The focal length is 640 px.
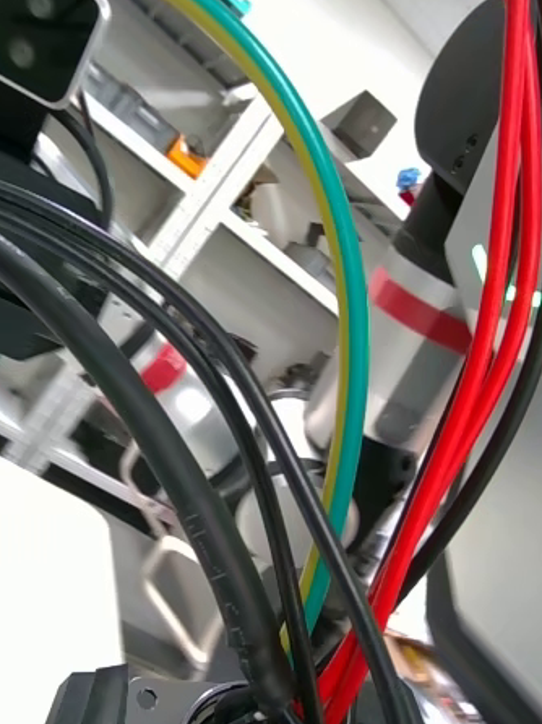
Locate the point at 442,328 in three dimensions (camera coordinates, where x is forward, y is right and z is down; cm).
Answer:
(42.1, 11.1, -2.1)

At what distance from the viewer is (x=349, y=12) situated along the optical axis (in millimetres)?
3025

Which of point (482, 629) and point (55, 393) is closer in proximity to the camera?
point (482, 629)

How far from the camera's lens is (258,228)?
2.762 metres

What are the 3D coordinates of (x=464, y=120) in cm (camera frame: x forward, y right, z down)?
(33.3, 9.8, -12.2)

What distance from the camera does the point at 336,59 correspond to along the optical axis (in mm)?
3041

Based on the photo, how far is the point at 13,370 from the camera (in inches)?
110.94

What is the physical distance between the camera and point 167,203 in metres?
2.722

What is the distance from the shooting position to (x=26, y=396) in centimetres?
280.7

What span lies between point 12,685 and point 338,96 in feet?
9.869

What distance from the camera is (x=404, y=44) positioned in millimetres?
3148

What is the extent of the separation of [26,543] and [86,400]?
6.045 feet

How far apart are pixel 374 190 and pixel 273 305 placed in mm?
707

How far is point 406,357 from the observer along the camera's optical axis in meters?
0.437

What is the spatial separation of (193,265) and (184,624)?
1.954m

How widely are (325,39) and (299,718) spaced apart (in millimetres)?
3299

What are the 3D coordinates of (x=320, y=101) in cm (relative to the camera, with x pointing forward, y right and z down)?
(305.6, 22.8, -120.9)

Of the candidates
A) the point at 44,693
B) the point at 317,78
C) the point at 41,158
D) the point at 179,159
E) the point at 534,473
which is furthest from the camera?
the point at 317,78

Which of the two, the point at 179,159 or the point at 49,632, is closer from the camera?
the point at 49,632

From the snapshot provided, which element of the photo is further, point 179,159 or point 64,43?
point 179,159

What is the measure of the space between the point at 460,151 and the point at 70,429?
2.531 metres

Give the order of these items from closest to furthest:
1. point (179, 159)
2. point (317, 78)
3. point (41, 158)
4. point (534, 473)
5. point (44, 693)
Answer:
point (534, 473)
point (41, 158)
point (44, 693)
point (179, 159)
point (317, 78)

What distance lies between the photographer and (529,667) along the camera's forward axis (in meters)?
0.189
